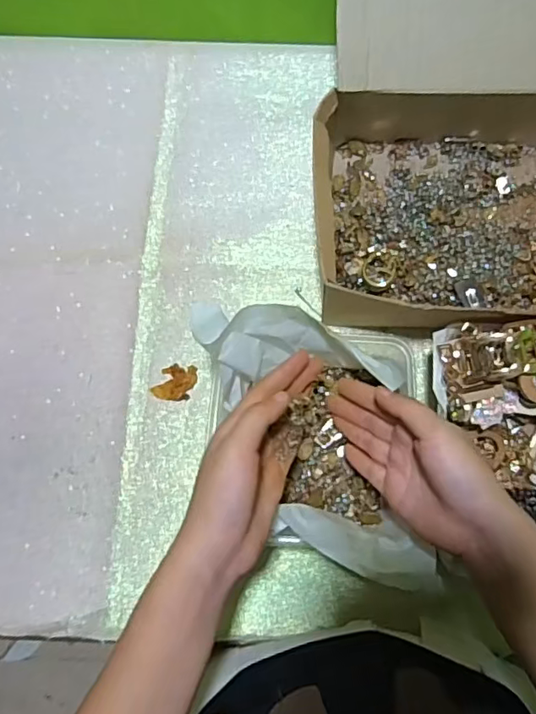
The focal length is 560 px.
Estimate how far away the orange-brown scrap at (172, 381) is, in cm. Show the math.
Endpoints: (150, 387), (195, 386)
Actual size ≈ 4.1 cm
Apparent size = √((195 − 150)² + (387 − 386)²) = 45 px
Depth = focal length × actual size ÷ apparent size = 560 × 4.1 ÷ 45 = 51.0 cm
